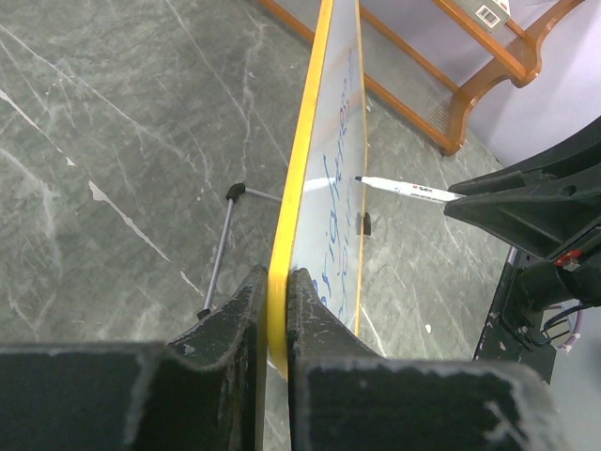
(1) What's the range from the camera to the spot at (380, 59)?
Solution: Around 26.6 inches
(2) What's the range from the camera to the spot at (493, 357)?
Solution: Around 20.2 inches
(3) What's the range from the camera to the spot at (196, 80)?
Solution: Around 18.5 inches
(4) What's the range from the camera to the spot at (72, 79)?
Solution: Around 15.3 inches
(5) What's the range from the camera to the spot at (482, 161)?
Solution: Around 28.6 inches
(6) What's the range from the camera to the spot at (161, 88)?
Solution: Around 17.3 inches
